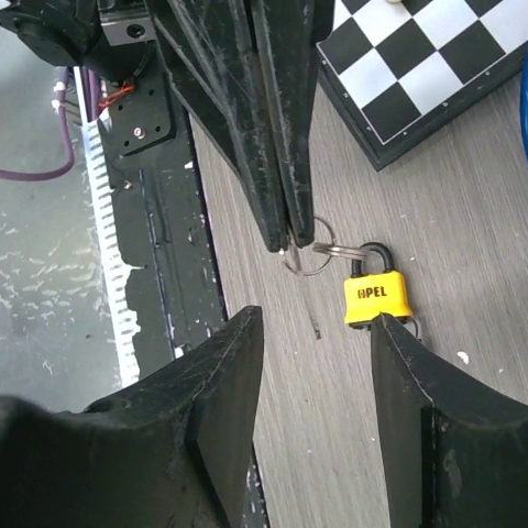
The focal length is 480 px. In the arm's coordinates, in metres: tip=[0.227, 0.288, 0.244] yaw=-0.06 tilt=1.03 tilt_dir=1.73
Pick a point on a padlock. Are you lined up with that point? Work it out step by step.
Padlock: pixel (376, 294)
Where the gripper would land, going straight down: (425, 319)
Error right in the image ≈ -0.031 m
Error up in the image ≈ 0.019 m
Image right, in the arm's axes = (cos(yaw), sin(yaw)) = (cos(-0.06), sin(-0.06)) = (0.998, -0.060)
Image up, in the arm's axes = (-sin(yaw), cos(yaw)) = (0.060, 0.998)
Move = error right × image right + error up × image up = -0.031 × (0.998, -0.060) + 0.019 × (0.060, 0.998) = (-0.030, 0.021) m
Target = tip + move = (0.227, 0.288) + (-0.030, 0.021) = (0.197, 0.309) m
Distance to move = √((-0.030)² + 0.021²) = 0.037 m
Lined up (within 0.02 m)? 0.037 ≥ 0.02, so no
